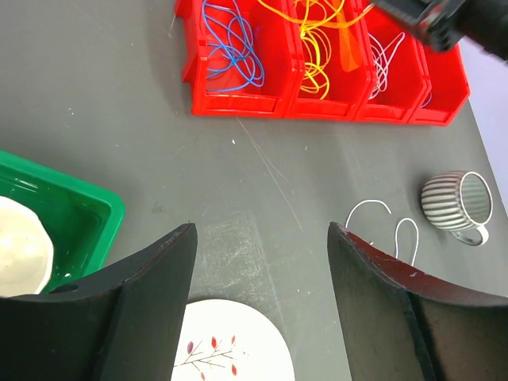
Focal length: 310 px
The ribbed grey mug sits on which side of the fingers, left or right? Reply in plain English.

I'm going with right.

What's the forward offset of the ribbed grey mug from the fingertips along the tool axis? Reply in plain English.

Around 8.7 inches forward.

